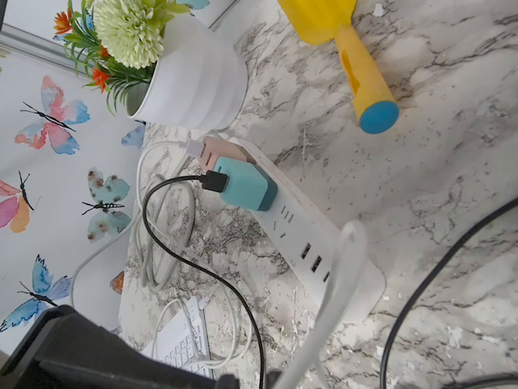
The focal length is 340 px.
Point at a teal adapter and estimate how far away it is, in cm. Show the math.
Location: (252, 189)
Edge pixels: (238, 206), (249, 163)
Size in pixels = √((249 − 238)² + (206 − 163)²) = 44 px
True size ≈ 3.6 cm
Depth = focal length × true size / size in pixels = 340 × 3.6 / 44 = 27.8 cm
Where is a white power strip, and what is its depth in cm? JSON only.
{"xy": [296, 225], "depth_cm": 27.0}
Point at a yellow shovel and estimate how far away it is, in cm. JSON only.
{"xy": [317, 1], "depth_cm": 32.5}
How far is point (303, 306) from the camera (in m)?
0.285
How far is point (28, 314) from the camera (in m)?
0.679
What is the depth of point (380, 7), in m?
0.272
